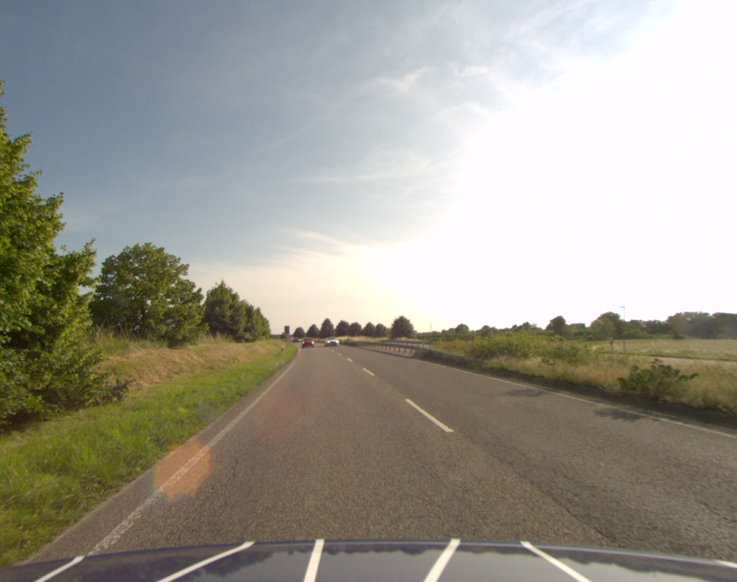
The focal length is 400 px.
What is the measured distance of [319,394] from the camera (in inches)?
432

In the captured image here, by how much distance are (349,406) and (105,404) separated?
581 centimetres

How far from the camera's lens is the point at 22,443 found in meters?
6.03

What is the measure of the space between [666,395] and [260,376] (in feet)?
38.6

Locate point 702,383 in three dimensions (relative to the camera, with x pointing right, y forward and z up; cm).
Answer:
(654, 864, -189)

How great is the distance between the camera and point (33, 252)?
688 centimetres

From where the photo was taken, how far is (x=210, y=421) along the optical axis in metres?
7.47

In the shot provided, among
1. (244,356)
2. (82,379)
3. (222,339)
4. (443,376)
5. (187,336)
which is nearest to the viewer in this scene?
(82,379)

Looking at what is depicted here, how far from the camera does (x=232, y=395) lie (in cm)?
1009

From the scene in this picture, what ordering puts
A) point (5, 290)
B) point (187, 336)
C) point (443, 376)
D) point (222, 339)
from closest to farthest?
point (5, 290)
point (443, 376)
point (187, 336)
point (222, 339)

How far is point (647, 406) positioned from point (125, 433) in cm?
938

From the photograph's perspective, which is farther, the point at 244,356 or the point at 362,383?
the point at 244,356

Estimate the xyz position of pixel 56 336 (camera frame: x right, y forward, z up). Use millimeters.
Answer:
(-6698, 7795, -943)

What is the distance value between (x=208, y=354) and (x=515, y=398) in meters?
15.3

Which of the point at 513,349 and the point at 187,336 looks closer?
the point at 513,349

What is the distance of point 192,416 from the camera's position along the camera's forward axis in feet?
24.0

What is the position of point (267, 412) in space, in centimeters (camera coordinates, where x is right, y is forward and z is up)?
(-230, 855, -273)

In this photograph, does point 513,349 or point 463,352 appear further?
point 463,352

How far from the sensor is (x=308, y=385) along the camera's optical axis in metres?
13.2

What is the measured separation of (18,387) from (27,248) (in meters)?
2.66

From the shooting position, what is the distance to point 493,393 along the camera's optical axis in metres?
10.8

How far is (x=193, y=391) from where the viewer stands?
1117cm

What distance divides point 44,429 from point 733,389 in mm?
13306
